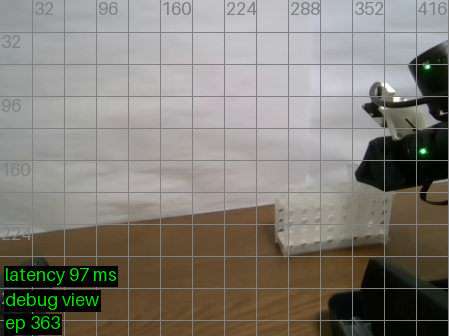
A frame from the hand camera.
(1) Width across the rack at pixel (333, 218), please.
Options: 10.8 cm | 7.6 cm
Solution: 10.8 cm
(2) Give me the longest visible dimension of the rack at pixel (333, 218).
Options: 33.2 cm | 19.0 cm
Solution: 19.0 cm
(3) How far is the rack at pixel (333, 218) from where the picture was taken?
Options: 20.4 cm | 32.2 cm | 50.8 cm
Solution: 50.8 cm
